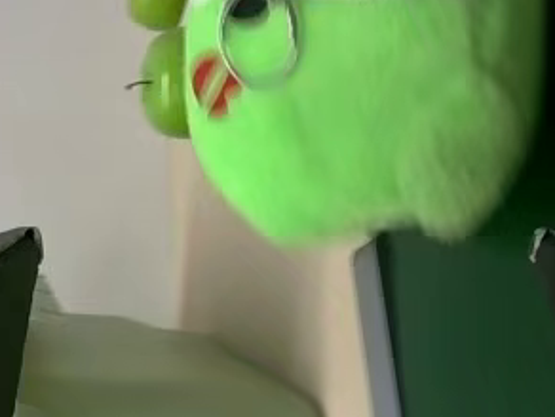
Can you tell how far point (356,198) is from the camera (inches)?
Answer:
Close to 4.8 inches.
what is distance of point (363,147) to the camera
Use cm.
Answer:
That's 11.9 centimetres.
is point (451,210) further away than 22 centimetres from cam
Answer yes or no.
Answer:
no
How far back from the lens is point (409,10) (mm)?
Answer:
Its depth is about 111 millimetres.
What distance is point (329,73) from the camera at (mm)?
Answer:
Depth: 120 millimetres.
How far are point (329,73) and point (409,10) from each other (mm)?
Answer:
Around 16 millimetres.
